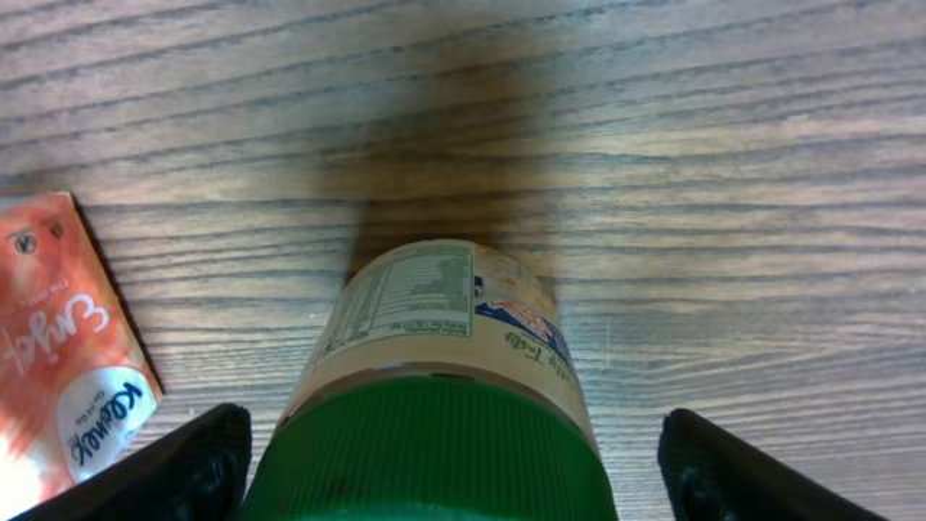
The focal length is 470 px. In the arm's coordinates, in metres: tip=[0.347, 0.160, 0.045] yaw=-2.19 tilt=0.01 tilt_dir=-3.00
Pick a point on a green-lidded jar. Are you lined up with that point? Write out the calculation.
Green-lidded jar: at (442, 363)
Going straight down, the gripper lands at: (458, 303)
Gap right in the picture ~ -0.003 m
Gap up in the picture ~ 0.021 m (measured parallel to the ground, though from here the point appears below the landing spot)
Picture right, in the arm's axes = (cos(yaw), sin(yaw)) = (cos(-2.19), sin(-2.19)) = (-0.580, -0.814)
Picture up, in the arm's axes = (-sin(yaw), cos(yaw)) = (0.814, -0.580)
Move = gap right * picture right + gap up * picture up = -0.003 * (-0.580, -0.814) + 0.021 * (0.814, -0.580) = (0.019, -0.010) m
New position = tip + move = (0.347, 0.160) + (0.019, -0.010) = (0.366, 0.150) m
Length of the move = sqrt(0.019**2 + (-0.010)**2) = 0.021 m
Lined up (within 0.02 m)? 0.021 >= 0.02, so no
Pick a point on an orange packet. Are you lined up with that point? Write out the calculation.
Orange packet: at (65, 340)
Going straight down, the gripper lands at: (458, 303)
Gap right in the picture ~ -0.106 m
Gap up in the picture ~ -0.002 m
Picture right, in the arm's axes = (cos(yaw), sin(yaw)) = (cos(-2.19), sin(-2.19)) = (-0.580, -0.814)
Picture up, in the arm's axes = (-sin(yaw), cos(yaw)) = (0.814, -0.580)
Move = gap right * picture right + gap up * picture up = -0.106 * (-0.580, -0.814) + (-0.002) * (0.814, -0.580) = (0.060, 0.087) m
New position = tip + move = (0.347, 0.160) + (0.060, 0.087) = (0.407, 0.247) m
Length of the move = sqrt(0.060**2 + 0.087**2) = 0.106 m
Lined up (within 0.02 m)? 0.106 >= 0.02, so no
